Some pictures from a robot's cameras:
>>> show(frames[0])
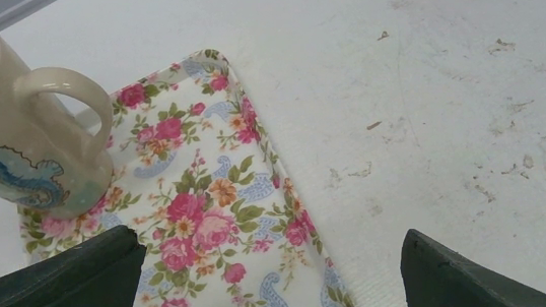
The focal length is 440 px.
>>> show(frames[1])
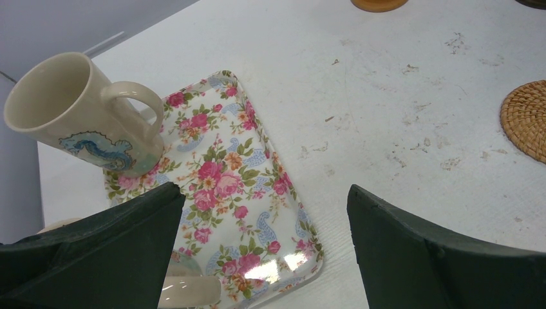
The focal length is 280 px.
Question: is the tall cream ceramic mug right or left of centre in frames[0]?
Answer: Left

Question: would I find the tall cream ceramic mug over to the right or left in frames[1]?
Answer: Left

